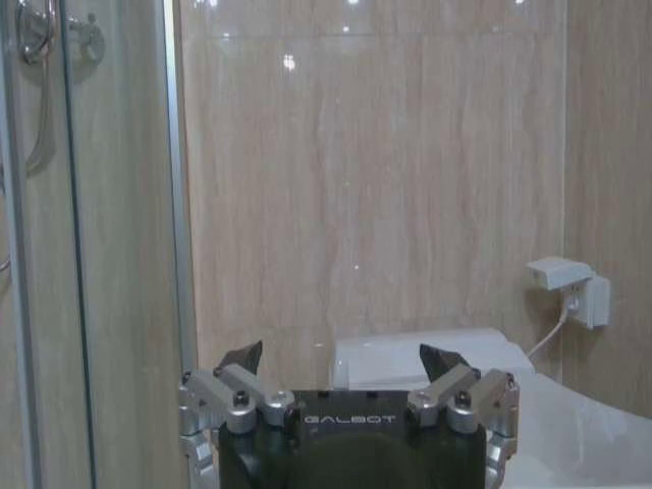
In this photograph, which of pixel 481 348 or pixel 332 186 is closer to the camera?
pixel 481 348

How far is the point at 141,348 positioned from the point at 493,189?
3.089 feet

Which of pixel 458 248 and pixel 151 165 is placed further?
pixel 458 248

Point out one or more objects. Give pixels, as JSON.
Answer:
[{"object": "lid", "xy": [595, 428]}]

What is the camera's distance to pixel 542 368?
95.9 centimetres

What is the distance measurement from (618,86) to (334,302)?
2.586 feet

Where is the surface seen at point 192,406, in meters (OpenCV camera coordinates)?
(-0.068, 0.058, 0.164)

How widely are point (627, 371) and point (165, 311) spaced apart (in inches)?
43.83

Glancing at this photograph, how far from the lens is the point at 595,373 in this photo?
2.828 ft

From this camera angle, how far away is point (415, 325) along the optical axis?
0.942m

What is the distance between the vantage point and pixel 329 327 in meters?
0.929

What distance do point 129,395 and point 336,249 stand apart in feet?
1.767

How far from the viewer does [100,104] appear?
718 mm

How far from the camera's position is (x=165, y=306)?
83.2cm

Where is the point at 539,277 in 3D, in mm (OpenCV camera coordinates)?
(537, 53, 844)

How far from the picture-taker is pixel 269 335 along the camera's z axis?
918mm

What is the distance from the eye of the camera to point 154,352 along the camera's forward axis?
2.585 feet
